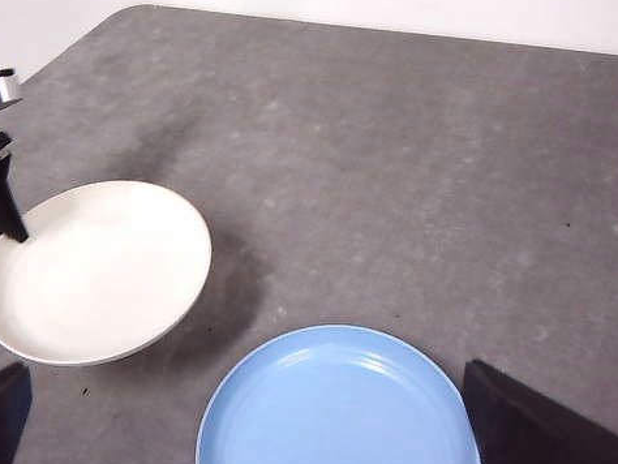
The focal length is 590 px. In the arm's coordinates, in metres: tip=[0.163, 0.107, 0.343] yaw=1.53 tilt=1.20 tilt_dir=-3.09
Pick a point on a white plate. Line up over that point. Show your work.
White plate: pixel (110, 270)
Going straight down, the gripper lands: below the picture
Error right in the picture ≈ -0.172 m
Error up in the picture ≈ 0.278 m
Picture right, in the arm's axes = (cos(yaw), sin(yaw)) = (cos(1.53), sin(1.53)) = (0.041, 0.999)
Picture up, in the arm's axes = (-sin(yaw), cos(yaw)) = (-0.999, 0.041)
Move = error right × picture right + error up × picture up = -0.172 × (0.041, 0.999) + 0.278 × (-0.999, 0.041) = (-0.285, -0.160) m
Target = tip + move = (0.163, 0.107) + (-0.285, -0.160) = (-0.122, -0.053) m
Distance to move = √((-0.285)² + (-0.160)²) = 0.327 m
Already lined up (within 0.02 m)? 0.327 ≥ 0.02, so no
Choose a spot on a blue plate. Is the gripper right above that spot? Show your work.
Blue plate: pixel (335, 449)
Going straight down, the gripper lands: below the picture
Error right in the picture ≈ -0.007 m
Error up in the picture ≈ 0.143 m
Picture right, in the arm's axes = (cos(yaw), sin(yaw)) = (cos(1.53), sin(1.53)) = (0.041, 0.999)
Picture up, in the arm's axes = (-sin(yaw), cos(yaw)) = (-0.999, 0.041)
Move = error right × picture right + error up × picture up = -0.007 × (0.041, 0.999) + 0.143 × (-0.999, 0.041) = (-0.143, -0.001) m
Target = tip + move = (0.163, 0.107) + (-0.143, -0.001) = (0.020, 0.106) m
Distance to move = √((-0.143)² + (-0.001)²) = 0.143 m
Lined up (within 0.02 m)? 0.143 ≥ 0.02, so no
